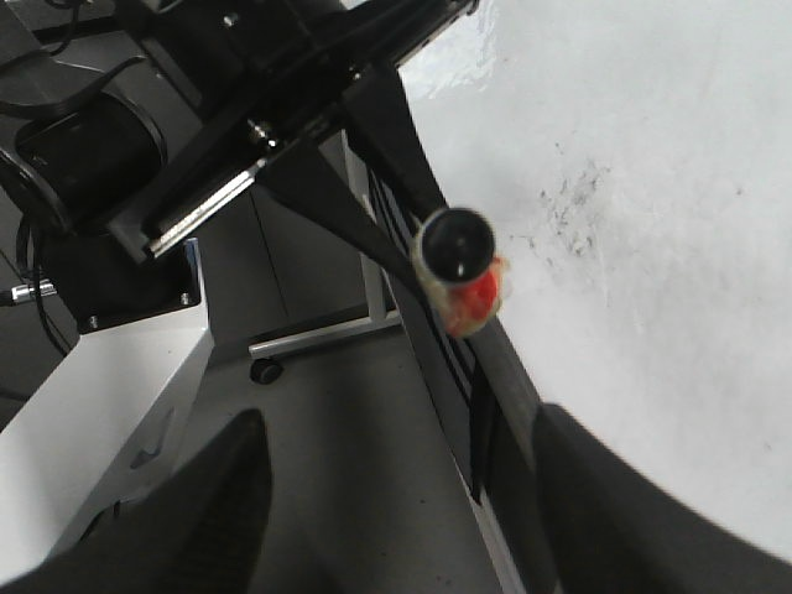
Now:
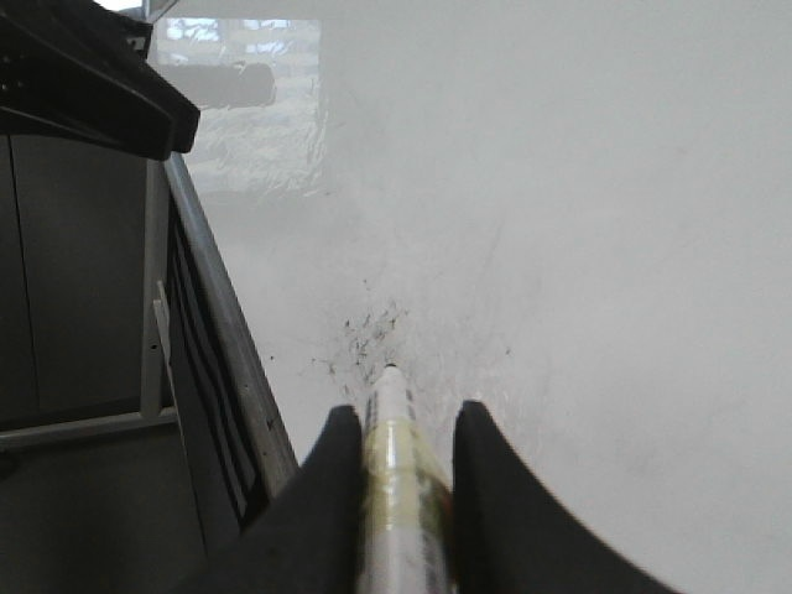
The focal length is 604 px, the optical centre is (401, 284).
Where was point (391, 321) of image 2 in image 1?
[591, 182]
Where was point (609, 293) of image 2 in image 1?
out of view
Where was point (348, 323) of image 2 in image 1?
[543, 193]
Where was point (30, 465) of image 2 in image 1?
[291, 368]
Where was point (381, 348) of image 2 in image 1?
[583, 213]
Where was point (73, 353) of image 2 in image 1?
[306, 270]
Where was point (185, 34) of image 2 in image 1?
out of view
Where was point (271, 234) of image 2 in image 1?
[453, 117]
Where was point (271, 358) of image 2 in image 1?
hidden
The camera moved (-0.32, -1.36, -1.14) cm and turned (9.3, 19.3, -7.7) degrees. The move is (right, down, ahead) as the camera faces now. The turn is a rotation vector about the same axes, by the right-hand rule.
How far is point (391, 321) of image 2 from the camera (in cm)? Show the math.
Same point in image 1: (591, 182)
Lens distortion: small
With the camera's turn undone = (591, 182) rotated by (-9.3, -19.3, 7.7) degrees = (386, 296)
Disparity in y = 296 - 321 = -25 px
Pixels from centre = 296 - 284 = 12 px
Depth = (focal length · move down - pixels from centre · move ahead) / disparity = (604 · (-1.36) - 12 · (-1.14)) / (-25) = (-821.44 - (-13.68)) / (-25) = -807.76 / (-25) = 32.3 cm
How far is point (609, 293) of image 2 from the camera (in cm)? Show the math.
Same point in image 1: out of view, so can't triangulate
Depth ≈ 27.4 cm
